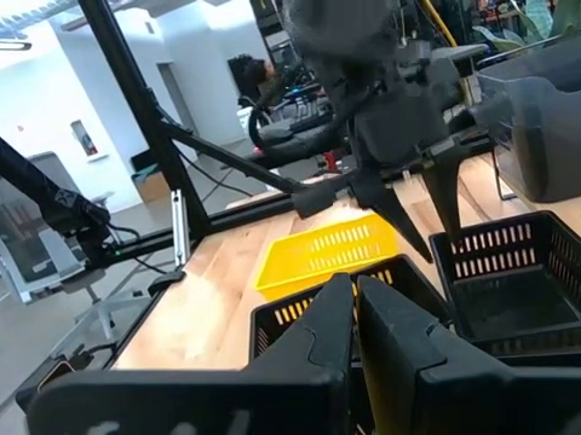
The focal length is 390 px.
Query: which one closer to camera, the spot at [23, 133] or the spot at [156, 393]?
Result: the spot at [156, 393]
Query: which is nearer, the spot at [518, 224] or the spot at [16, 112]
Result: the spot at [518, 224]
Query: camera to the spot at [217, 308] distance pls
Result: roughly 54.0 cm
Query: From this vantage point, how far off is the spot at [309, 199]?
Result: roughly 30.9 cm
Query: Tell me the distance from the viewpoint to the spot at [259, 347].
Result: roughly 35.0 cm
Query: Please give distance of the spot at [217, 308] from the spot at [16, 112].
Result: roughly 491.9 cm
Query: What is the distance between the spot at [309, 199] and the spot at [156, 393], measured point to point?
Result: roughly 27.7 cm
